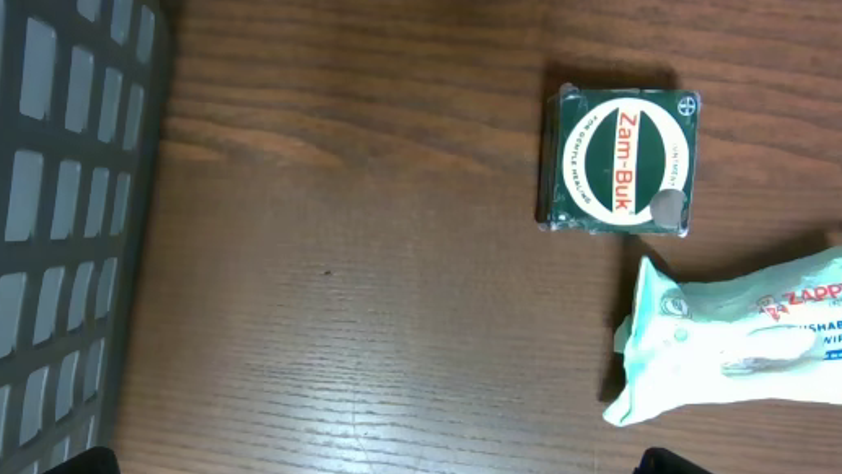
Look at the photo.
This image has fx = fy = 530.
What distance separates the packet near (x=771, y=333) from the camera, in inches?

roughly 8.9 inches

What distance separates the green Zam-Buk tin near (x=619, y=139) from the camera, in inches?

roughly 9.2 inches

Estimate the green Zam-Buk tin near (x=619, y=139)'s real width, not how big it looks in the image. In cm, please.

roughly 6.6 centimeters

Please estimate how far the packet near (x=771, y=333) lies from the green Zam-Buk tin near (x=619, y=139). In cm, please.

roughly 10.6 centimeters

